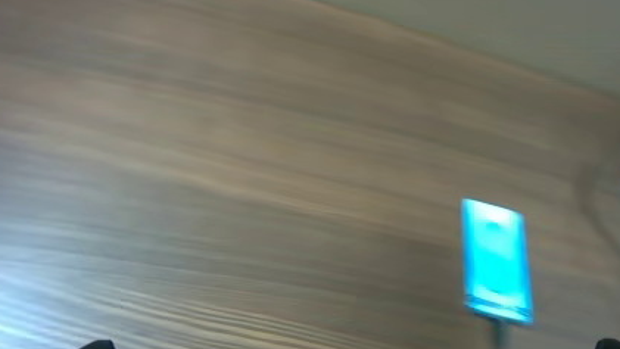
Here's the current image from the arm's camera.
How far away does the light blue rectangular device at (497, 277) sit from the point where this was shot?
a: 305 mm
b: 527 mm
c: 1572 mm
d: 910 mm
b: 527 mm

